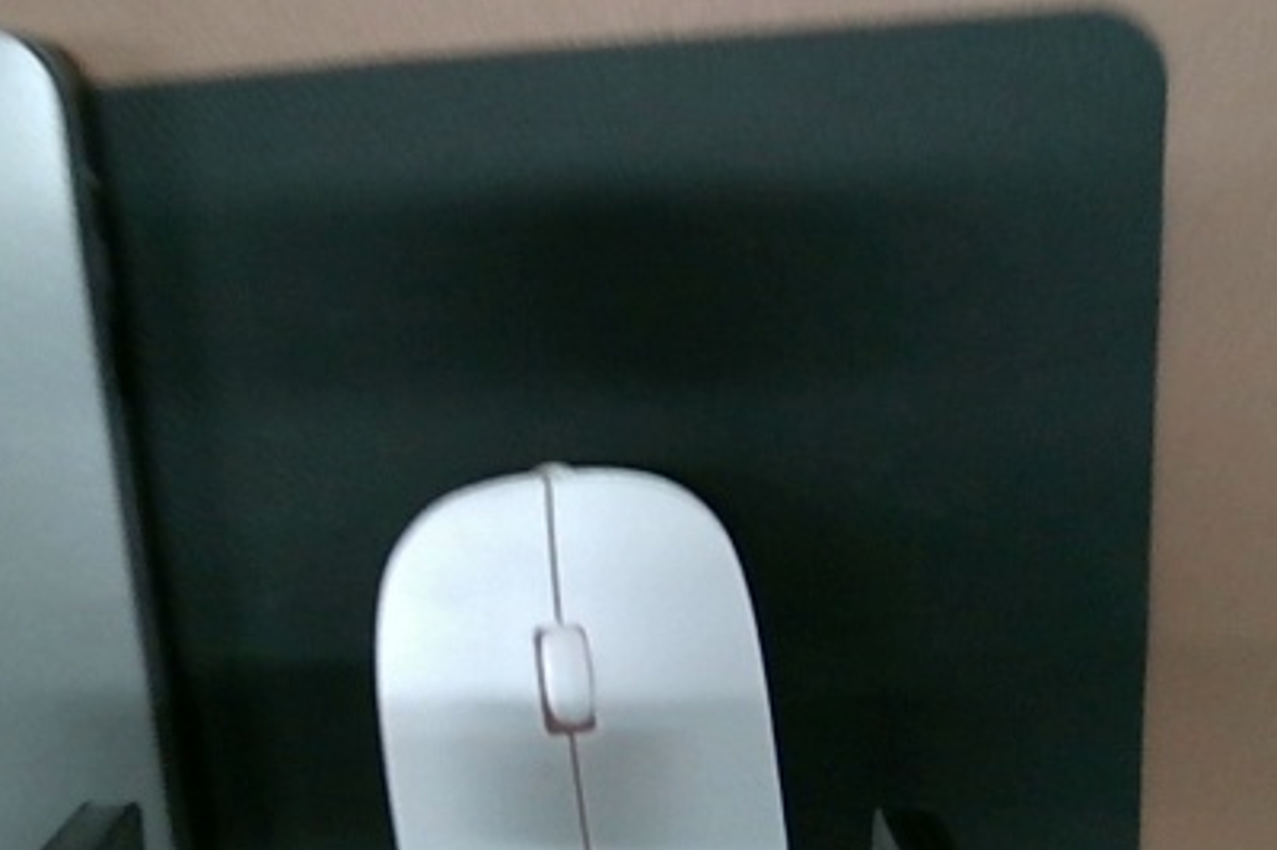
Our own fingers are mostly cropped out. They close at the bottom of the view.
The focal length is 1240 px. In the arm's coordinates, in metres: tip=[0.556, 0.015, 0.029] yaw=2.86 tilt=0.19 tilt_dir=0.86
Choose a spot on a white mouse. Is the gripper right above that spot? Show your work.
White mouse: at (581, 784)
Going straight down, the gripper lands at: (534, 735)
Gap right in the picture ≈ 0.007 m
Gap up in the picture ≈ -0.008 m
Picture right, in the arm's axes = (cos(yaw), sin(yaw)) = (cos(2.86), sin(2.86)) = (-0.961, 0.278)
Picture up, in the arm's axes = (-sin(yaw), cos(yaw)) = (-0.278, -0.961)
Move = gap right × picture right + gap up × picture up = 0.007 × (-0.961, 0.278) + (-0.008) × (-0.278, -0.961) = (-0.005, 0.010) m
New position = tip + move = (0.556, 0.015) + (-0.005, 0.010) = (0.551, 0.025) m
Length of the move = √((-0.005)² + 0.010²) = 0.011 m
Lined up (within 0.02 m)? 0.011 < 0.02, so yes
